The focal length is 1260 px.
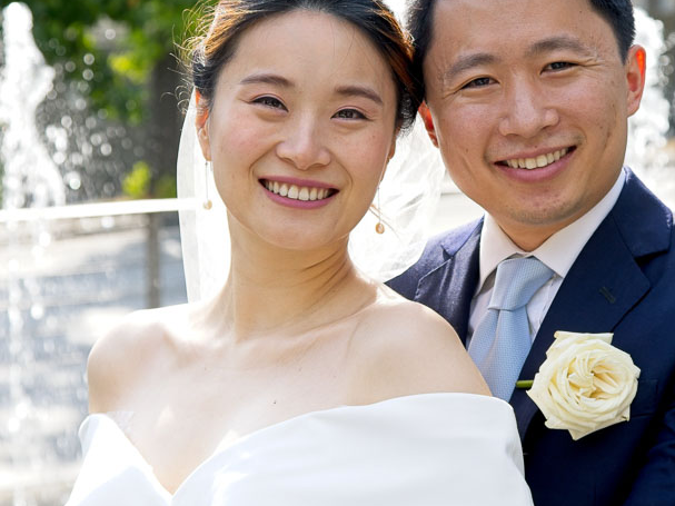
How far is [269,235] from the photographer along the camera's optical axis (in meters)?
2.15

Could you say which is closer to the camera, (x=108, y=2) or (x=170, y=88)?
(x=108, y=2)

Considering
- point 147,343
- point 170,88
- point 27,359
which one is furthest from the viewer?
point 170,88

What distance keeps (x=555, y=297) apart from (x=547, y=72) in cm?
40

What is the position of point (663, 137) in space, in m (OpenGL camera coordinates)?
(1.71, 0.61, -6.57)

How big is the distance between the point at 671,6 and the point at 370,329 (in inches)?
1654

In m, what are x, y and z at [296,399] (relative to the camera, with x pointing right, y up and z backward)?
(-0.07, -0.25, -2.15)

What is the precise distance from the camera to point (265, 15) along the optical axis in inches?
84.5

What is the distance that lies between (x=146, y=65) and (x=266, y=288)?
9765 mm

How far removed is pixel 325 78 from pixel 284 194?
0.68ft

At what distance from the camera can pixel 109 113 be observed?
850 cm

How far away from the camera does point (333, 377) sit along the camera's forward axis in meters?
2.14

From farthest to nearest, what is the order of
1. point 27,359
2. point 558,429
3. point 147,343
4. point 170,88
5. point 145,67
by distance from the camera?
point 170,88 > point 145,67 > point 27,359 > point 147,343 > point 558,429

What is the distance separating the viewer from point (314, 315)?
227 cm

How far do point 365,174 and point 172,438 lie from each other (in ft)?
1.95

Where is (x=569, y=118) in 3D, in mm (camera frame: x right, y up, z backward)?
(406, 235, -2189)

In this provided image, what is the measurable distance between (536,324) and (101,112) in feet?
22.8

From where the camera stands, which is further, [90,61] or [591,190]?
[90,61]

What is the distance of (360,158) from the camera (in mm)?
2108

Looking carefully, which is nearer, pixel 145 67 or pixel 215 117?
pixel 215 117

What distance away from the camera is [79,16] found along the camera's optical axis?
7.53 meters

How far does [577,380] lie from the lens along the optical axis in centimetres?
200

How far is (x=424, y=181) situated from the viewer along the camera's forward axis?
2.61 metres
